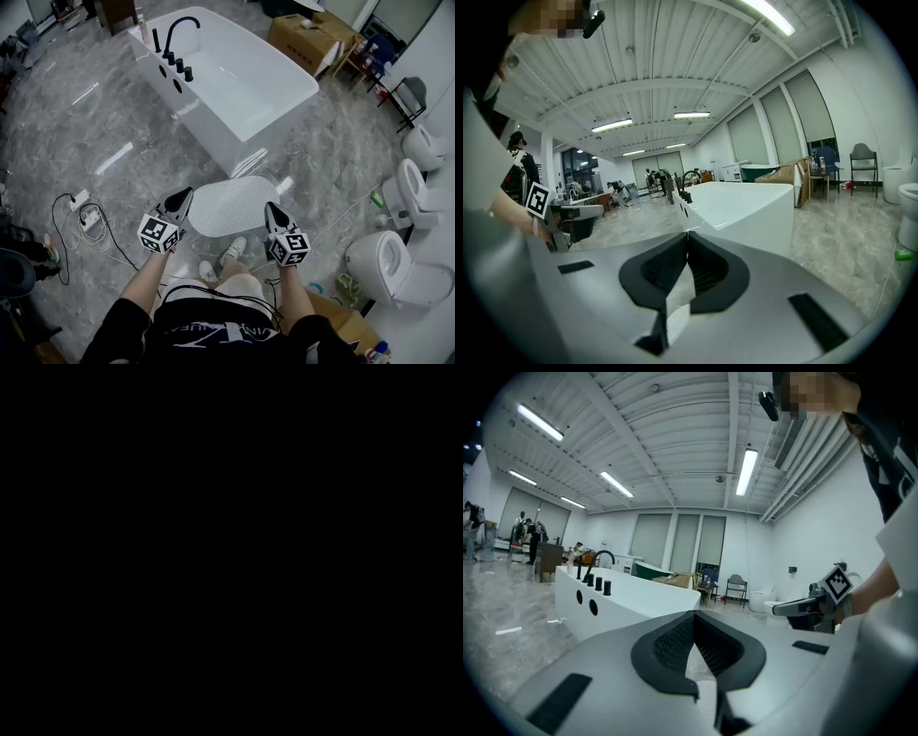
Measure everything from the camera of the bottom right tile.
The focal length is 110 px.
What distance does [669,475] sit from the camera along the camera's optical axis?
2.192 m

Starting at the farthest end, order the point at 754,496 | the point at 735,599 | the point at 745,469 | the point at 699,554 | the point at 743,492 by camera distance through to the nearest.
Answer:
the point at 699,554
the point at 735,599
the point at 754,496
the point at 743,492
the point at 745,469

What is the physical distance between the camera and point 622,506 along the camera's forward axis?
4254mm

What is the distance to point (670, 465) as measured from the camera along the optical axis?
7.109 feet

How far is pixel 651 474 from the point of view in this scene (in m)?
2.210

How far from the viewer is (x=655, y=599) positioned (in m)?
0.706

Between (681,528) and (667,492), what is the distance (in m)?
1.355

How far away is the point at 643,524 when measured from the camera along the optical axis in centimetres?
425.7

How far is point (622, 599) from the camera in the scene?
565 millimetres

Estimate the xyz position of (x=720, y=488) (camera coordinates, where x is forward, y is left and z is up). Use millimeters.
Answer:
(2716, -824, 1799)

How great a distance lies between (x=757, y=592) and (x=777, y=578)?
78.9 cm

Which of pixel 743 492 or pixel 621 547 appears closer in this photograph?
pixel 743 492

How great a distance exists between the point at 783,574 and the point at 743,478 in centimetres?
244.2

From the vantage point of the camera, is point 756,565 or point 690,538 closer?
point 756,565

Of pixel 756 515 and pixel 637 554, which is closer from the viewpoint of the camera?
pixel 756 515

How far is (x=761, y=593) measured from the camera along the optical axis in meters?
2.329

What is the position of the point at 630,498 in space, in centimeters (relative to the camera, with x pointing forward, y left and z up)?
(380.1, 234.4, 218.3)

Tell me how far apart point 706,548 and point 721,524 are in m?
0.990

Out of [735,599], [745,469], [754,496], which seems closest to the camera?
[745,469]

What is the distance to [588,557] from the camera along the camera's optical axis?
12.325 feet

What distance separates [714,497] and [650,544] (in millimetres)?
2800

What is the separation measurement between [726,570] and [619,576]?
290.5cm

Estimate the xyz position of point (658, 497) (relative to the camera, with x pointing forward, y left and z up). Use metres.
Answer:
(3.613, 1.159, 2.023)
